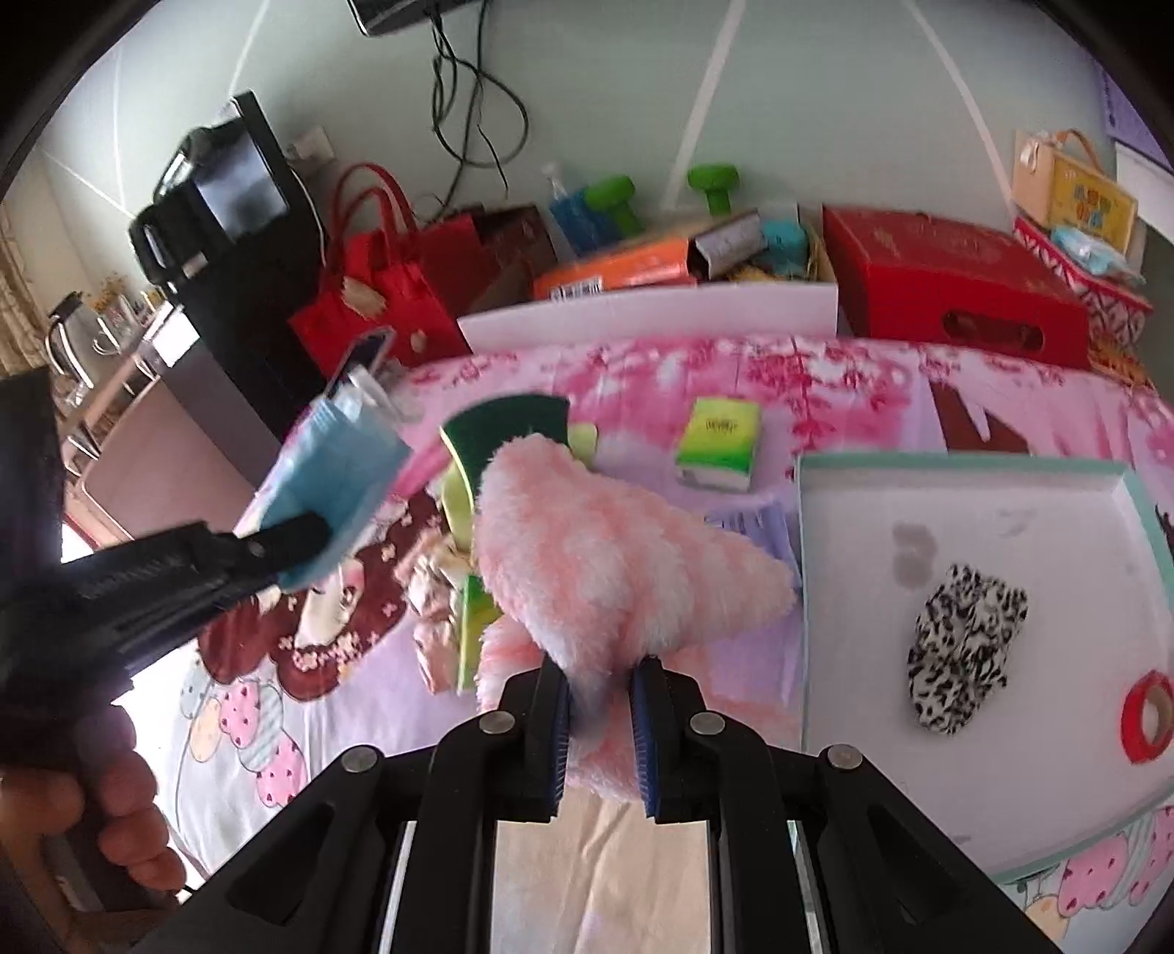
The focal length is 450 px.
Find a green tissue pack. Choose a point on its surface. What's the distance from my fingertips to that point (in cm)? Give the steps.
Where the fingertips would meet: pixel (598, 642), depth ≈ 12.9 cm
Green tissue pack: pixel (716, 441), depth ≈ 26.9 cm
Forward = object depth - fingertip depth = 26.9 - 12.9 = 14.0 cm
Right of the fingertips ≈ 7.4 cm
Down from the fingertips ≈ -8.4 cm
Straight-line distance = √(forward² + right² + down²) = √(14.0² + 7.4² + (-8.4)²) = 17.9 cm
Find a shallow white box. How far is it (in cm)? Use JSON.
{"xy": [954, 500], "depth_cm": 21.1}
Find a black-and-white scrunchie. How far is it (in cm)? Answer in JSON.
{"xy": [962, 646], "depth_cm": 13.4}
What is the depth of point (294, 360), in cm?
55.3
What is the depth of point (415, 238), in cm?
46.2
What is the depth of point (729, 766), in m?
0.064
